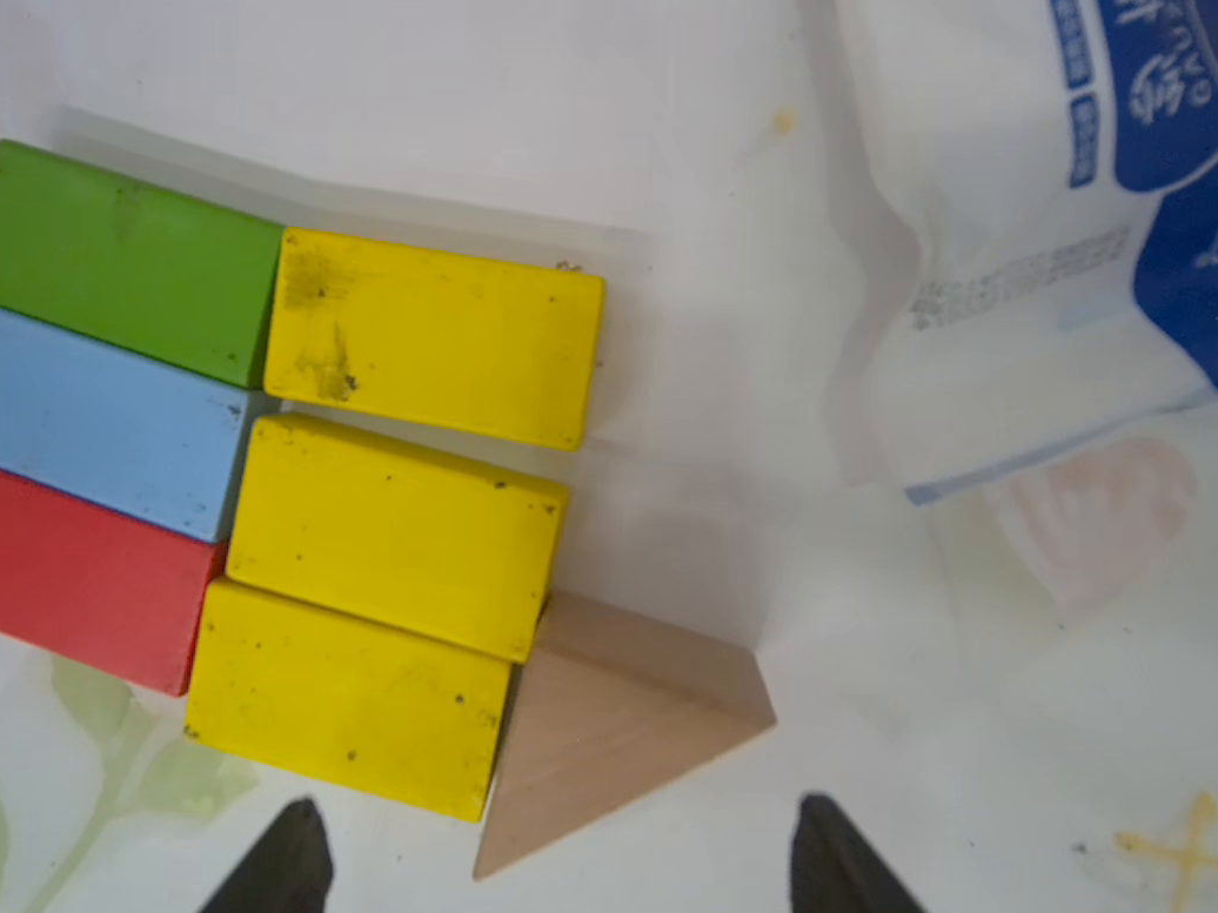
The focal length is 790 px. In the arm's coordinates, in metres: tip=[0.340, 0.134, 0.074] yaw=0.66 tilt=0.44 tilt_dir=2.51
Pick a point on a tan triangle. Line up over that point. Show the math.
Tan triangle: at (623, 718)
Going straight down, the gripper lands at: (589, 695)
Error right in the image: about 0.005 m
Error up in the image: about -0.004 m
Image right, in the arm's axes = (cos(yaw), sin(yaw)) = (cos(0.66), sin(0.66)) = (0.790, 0.613)
Image up, in the arm's axes = (-sin(yaw), cos(yaw)) = (-0.613, 0.790)
Move = error right * image right + error up * image up = 0.005 * (0.790, 0.613) + (-0.004) * (-0.613, 0.790) = (0.006, 0.000) m
Goal = tip + move = (0.340, 0.134) + (0.006, 0.000) = (0.346, 0.134) m
Distance to move = sqrt(0.006^2 + 0.000^2) = 0.006 m
Lined up before the move (within 0.02 m)? 0.006 < 0.02, so yes
